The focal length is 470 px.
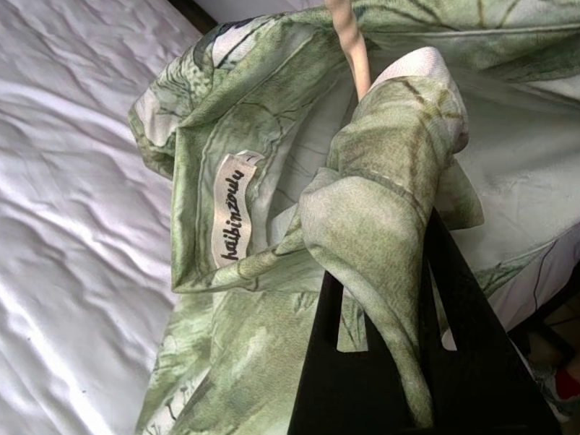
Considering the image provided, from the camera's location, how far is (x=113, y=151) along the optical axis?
60.4cm

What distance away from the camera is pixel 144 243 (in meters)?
0.526

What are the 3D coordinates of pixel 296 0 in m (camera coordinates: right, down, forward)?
(0.025, -0.664, 1.446)

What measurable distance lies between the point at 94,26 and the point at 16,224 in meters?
0.437

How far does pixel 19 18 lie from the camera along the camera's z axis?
720 millimetres

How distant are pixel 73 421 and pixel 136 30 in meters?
0.666

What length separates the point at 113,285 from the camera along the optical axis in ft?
1.563

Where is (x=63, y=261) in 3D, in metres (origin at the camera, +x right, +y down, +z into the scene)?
(-0.217, 0.043, 0.476)

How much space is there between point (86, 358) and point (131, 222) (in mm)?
172

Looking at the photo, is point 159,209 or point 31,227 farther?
point 159,209

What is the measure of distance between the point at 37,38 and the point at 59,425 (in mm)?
561

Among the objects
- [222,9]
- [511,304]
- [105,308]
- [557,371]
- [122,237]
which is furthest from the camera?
[222,9]

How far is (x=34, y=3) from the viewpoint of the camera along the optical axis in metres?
0.762

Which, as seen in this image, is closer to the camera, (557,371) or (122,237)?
(122,237)

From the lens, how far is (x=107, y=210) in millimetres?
539

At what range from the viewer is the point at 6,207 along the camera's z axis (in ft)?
1.620

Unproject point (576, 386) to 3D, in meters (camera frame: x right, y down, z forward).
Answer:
(0.865, 0.513, 1.294)

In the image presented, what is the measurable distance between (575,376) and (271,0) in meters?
1.490

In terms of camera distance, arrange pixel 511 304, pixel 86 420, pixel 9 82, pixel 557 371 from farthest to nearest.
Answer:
1. pixel 557 371
2. pixel 511 304
3. pixel 9 82
4. pixel 86 420

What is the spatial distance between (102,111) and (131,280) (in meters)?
0.273

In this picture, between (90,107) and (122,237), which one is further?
(90,107)

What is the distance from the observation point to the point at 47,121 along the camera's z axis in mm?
595

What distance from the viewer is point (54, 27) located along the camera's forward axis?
74.4cm
